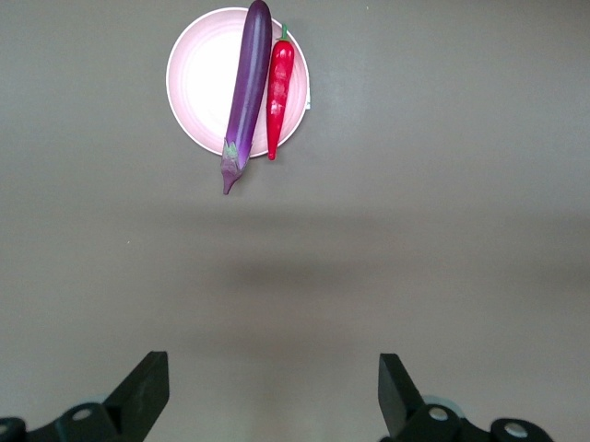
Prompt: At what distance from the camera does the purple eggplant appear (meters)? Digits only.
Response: 0.439

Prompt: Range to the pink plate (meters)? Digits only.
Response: 0.506

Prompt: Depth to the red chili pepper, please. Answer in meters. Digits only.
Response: 0.474

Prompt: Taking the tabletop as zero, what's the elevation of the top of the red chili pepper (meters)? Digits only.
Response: 0.041

